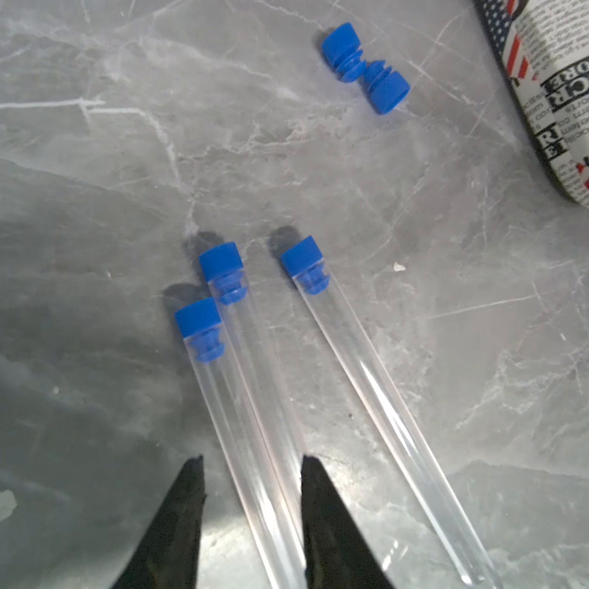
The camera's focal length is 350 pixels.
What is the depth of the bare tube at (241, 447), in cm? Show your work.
Actual span ~ 1.6 cm
Edges: (224, 454), (263, 440)
Span in pixels = sqrt((263 - 224)**2 + (454 - 440)**2) = 41 px
Distance = focal length * actual span / span in pixels = 350 * 1.6 / 41 = 13.7 cm
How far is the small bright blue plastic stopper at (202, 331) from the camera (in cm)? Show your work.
Actual span ~ 1.4 cm
Edges: (185, 339), (220, 325)
Span in pixels = sqrt((220 - 185)**2 + (339 - 325)**2) = 38 px
Distance = focal length * actual span / span in pixels = 350 * 1.4 / 38 = 12.9 cm
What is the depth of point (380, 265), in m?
0.161
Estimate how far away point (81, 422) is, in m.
0.125
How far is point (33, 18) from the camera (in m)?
0.140
